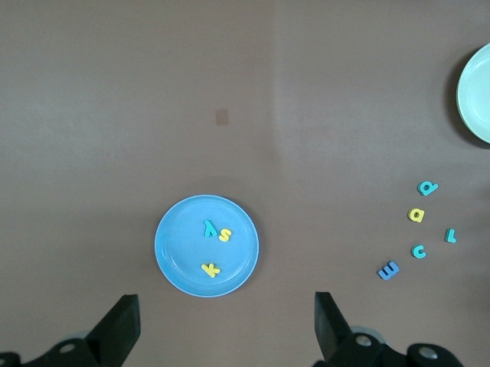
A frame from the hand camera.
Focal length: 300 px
Q1. My fingers vs the blue plate @ (x=172, y=263): how far apart, left to right?
A1. Left 13.6 cm.

Q2. Report the distance the blue plate @ (x=172, y=263) lies ahead of the fingertips along the gripper's heading.
A2. 40.2 cm.

